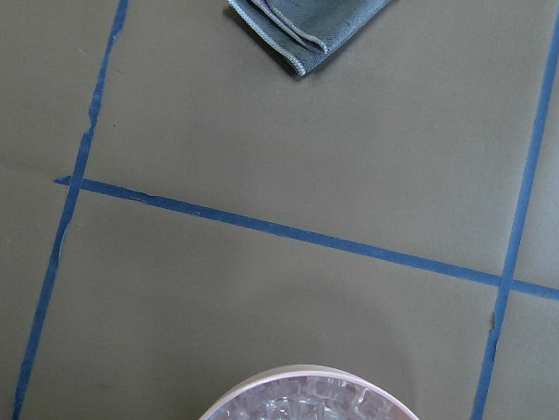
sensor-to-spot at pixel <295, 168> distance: 39.4 centimeters
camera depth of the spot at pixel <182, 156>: 39.0 centimeters
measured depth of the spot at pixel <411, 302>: 39.3 centimeters
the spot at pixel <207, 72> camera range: 39.4 centimeters
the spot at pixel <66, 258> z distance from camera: 38.3 centimeters
